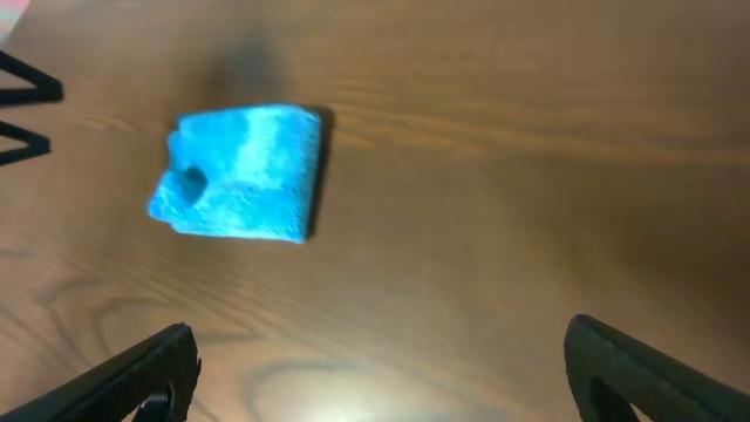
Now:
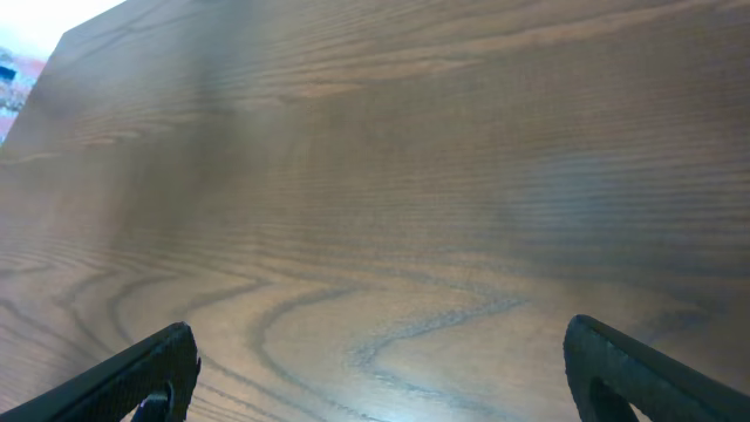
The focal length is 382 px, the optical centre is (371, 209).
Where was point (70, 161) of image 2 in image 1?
[55, 137]
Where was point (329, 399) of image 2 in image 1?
out of view
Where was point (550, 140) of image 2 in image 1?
[558, 263]
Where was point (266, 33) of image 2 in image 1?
[283, 50]
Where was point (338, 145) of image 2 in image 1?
[347, 207]
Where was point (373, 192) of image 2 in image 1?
[377, 270]
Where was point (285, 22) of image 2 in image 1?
[304, 44]
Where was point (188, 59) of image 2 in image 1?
[194, 53]
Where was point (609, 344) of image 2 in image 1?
on the gripper
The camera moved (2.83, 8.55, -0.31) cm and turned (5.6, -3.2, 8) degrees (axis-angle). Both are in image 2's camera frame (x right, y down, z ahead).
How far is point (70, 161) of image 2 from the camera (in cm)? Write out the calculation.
Match in image 1: (55, 137)
Lens distortion: small
Without the rotation = (55, 137) rotated by (-5.6, 3.2, -8) degrees = (88, 218)
Disparity in y = 218 - 161 = 57 px
Pixels from centre = 218 - 209 = 9 px
Depth = (focal length · move down - pixels from centre · move ahead) / disparity = (382 · 8.55 - 9 · (-0.31)) / 57 = (3266.1 - (-2.79)) / 57 = 3268.89 / 57 = 57.3 cm
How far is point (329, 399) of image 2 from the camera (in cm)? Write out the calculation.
Match in image 1: out of view, so can't triangulate
Depth by eye ≈ 24.7 cm
